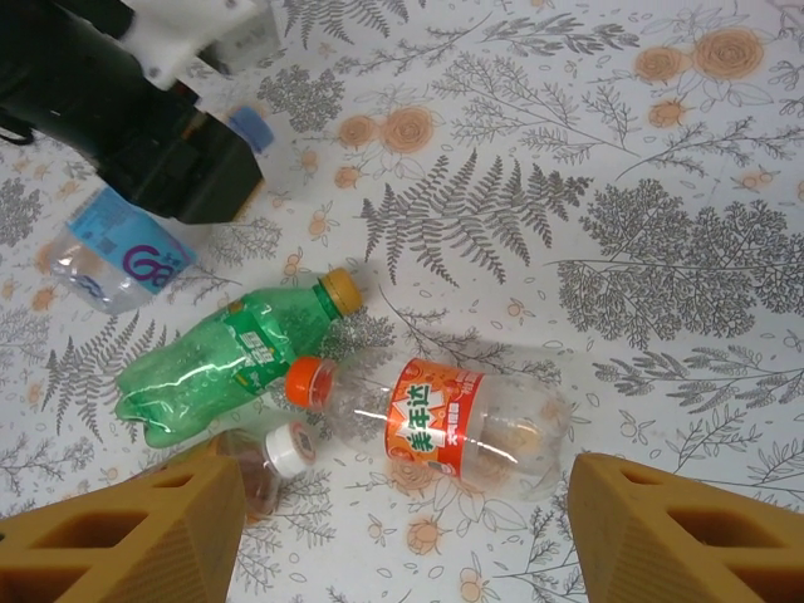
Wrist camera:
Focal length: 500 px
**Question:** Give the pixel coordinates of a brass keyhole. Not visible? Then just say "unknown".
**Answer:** unknown

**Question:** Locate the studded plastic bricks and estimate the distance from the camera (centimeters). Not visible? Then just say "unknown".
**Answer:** unknown

**Question:** Could you tell me how far to the left or right the white cap seen at (290,449) is from the fingers? Use centimeters. Not visible? Then just say "unknown".
**Answer:** Close to 6 cm left.

**Question:** Give a pixel on a green bottle, and its distance along the optical axis in centimeters. Not visible? Then just say "unknown".
**Answer:** (228,358), 29 cm

